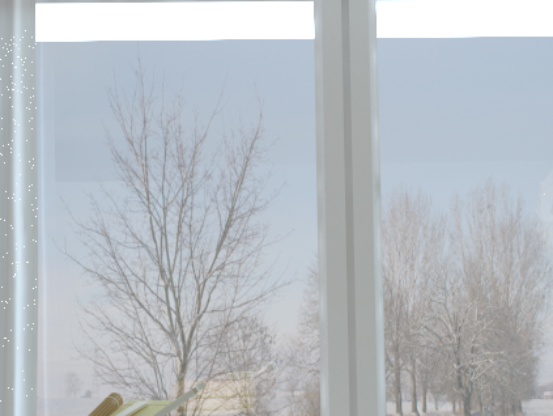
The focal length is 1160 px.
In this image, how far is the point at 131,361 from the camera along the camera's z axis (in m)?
3.79

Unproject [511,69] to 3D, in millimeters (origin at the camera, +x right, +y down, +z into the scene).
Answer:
(791, -465, 3835)

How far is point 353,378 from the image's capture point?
377cm

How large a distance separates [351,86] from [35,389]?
1374mm

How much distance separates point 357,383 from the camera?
3712mm

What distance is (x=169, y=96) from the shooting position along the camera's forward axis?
3885mm

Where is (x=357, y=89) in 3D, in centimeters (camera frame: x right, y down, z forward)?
(27, -39, 382)

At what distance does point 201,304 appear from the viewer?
12.5 ft

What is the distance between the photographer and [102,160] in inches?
152

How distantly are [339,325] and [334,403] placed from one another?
249 mm

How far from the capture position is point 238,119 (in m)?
3.86

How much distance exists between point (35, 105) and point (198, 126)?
0.51 m

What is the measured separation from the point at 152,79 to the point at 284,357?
1.01 metres

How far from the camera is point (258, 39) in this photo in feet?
12.8

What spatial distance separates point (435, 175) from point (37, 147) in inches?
51.4

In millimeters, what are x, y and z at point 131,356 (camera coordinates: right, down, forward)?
(-458, 474, 3795)

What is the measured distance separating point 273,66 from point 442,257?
2.78ft

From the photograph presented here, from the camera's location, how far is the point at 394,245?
12.4 ft
